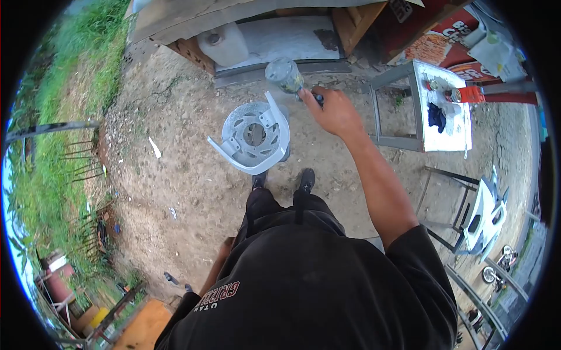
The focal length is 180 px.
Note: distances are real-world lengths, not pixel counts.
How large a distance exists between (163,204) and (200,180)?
0.623 meters

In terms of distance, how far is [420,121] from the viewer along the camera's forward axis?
2.082ft

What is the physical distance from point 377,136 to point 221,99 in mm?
1272

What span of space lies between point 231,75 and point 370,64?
43.75 inches

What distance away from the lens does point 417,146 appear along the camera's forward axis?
70.4 cm

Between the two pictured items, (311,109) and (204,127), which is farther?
(204,127)

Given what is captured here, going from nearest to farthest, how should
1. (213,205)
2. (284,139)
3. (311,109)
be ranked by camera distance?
(311,109) → (284,139) → (213,205)

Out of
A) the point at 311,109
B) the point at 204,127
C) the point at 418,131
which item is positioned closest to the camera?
the point at 311,109

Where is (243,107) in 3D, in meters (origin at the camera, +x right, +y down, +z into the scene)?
(-0.127, -0.269, 0.596)

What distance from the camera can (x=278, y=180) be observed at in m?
1.492

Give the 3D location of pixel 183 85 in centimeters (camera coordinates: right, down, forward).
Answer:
(-87.1, -88.4, 129.3)

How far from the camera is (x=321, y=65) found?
3.528ft

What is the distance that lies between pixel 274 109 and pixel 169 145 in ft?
4.561

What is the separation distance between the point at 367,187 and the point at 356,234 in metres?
1.406

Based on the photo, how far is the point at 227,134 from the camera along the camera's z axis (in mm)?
616

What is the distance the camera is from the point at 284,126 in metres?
0.580

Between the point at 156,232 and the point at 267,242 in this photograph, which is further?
the point at 156,232

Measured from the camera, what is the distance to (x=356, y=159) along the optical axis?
1.190ft

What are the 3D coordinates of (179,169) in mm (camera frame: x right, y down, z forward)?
(-947, -125, 1533)

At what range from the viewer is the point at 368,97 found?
4.063 feet

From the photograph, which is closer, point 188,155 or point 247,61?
point 247,61

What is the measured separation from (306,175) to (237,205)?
2.228ft

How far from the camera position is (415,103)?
62.6cm
